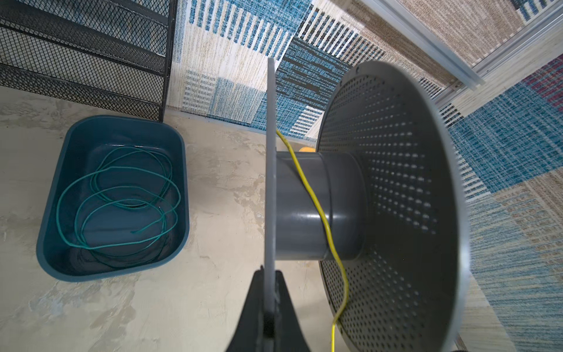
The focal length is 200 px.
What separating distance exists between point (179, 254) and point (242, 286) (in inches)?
4.94

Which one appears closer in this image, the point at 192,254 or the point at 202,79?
the point at 192,254

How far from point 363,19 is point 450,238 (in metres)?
0.51

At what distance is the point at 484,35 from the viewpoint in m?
0.50

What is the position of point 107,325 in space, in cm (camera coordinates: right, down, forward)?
(-21.7, 19.5, 26.3)

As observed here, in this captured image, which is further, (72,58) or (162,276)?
(72,58)

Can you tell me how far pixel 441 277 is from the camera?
0.228 ft

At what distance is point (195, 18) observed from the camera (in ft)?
1.23

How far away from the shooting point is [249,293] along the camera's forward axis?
3.04 inches

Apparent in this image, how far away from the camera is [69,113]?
37.5 centimetres

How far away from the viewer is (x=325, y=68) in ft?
1.68

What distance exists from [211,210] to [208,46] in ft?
1.06

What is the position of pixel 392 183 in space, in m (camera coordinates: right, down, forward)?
(0.057, 0.006, 0.092)

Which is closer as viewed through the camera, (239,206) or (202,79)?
(239,206)

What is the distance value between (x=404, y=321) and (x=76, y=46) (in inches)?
22.15

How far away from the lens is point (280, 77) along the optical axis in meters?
0.51

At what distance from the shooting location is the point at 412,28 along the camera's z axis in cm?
40.5
